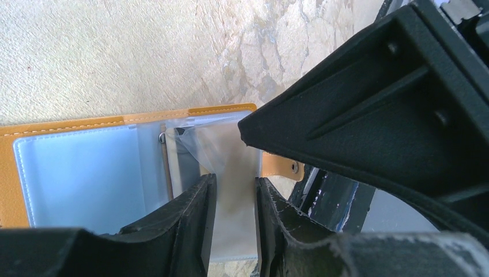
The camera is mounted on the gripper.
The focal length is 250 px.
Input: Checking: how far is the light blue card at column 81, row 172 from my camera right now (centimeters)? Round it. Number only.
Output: 13
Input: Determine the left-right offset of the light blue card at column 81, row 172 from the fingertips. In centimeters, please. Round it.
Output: 8 to the left
